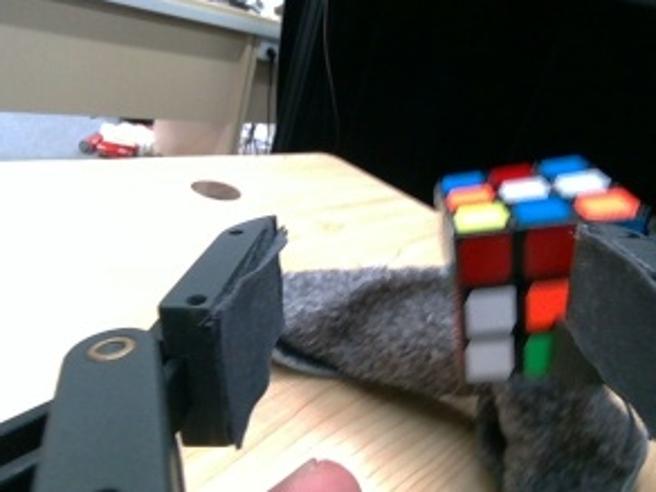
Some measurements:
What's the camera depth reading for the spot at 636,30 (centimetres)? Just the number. 97.9
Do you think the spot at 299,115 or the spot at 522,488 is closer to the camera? spot at 522,488
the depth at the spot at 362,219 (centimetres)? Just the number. 52.6
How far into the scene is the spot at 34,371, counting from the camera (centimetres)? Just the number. 24.5
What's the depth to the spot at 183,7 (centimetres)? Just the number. 158.6
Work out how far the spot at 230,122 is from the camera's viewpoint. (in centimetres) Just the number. 192.6
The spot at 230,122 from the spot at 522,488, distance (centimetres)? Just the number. 186.0
